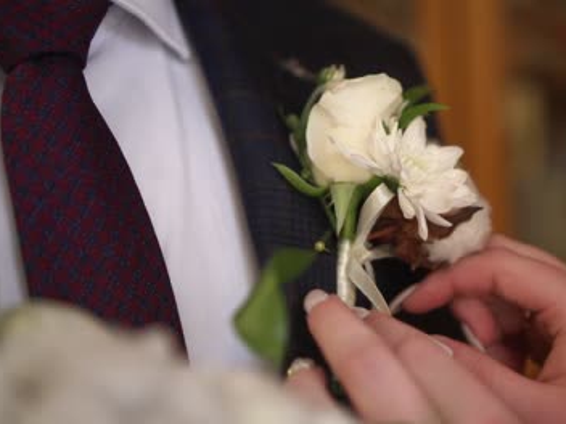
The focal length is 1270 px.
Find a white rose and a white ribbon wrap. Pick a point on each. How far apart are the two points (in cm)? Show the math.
White rose: pixel (349, 126), depth ≈ 51.4 cm
White ribbon wrap: pixel (364, 254), depth ≈ 53.5 cm
Gap in the image plane ≈ 5.3 cm
Depth gap = 53.5 - 51.4 = 2.1 cm
Straight-line distance = √(gap in the image plane² + depth gap²) = √(5.3² + 2.1²) = 5.7 cm
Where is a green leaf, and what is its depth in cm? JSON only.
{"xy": [270, 304], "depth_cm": 41.4}
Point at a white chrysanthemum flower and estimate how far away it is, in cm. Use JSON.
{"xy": [417, 172], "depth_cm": 50.6}
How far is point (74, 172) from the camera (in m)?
0.518
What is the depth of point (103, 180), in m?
0.525
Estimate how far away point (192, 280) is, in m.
0.567
